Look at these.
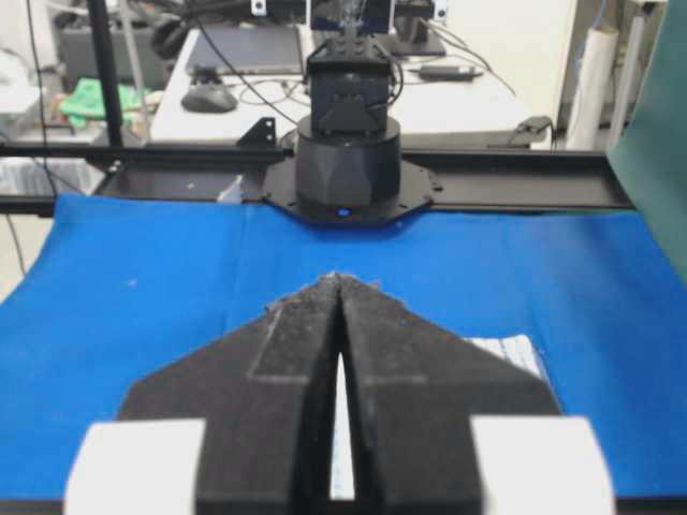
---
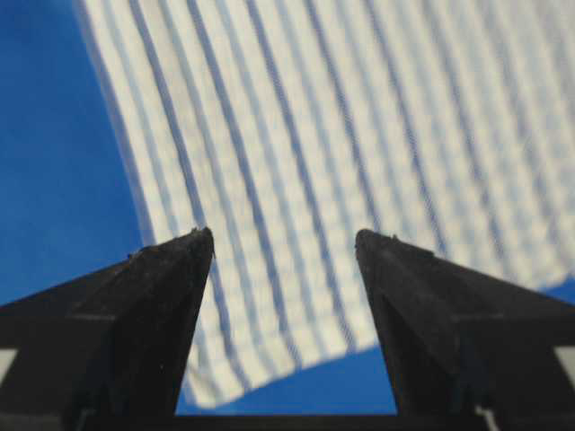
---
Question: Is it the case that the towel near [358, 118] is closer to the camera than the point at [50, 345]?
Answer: No.

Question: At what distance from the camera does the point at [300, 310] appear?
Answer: 10.7 in.

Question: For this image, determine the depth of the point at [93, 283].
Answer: 3.8 in.

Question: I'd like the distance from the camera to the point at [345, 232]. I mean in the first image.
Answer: 28.5 in.

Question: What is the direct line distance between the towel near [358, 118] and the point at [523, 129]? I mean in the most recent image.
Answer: 3.1 in.

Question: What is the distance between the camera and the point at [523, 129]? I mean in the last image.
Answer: 11.1 in.

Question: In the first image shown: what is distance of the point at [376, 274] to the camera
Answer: 25.9 in.

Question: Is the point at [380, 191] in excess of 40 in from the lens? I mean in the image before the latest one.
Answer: No.

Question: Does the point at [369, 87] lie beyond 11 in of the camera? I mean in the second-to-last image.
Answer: Yes.

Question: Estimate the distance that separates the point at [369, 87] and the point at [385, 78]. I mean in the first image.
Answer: 0.7 in.

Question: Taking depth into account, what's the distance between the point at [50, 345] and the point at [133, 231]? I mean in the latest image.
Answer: 7.4 in.

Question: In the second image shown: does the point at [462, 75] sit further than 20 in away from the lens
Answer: No.

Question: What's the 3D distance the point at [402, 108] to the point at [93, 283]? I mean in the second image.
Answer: 8.2 in.

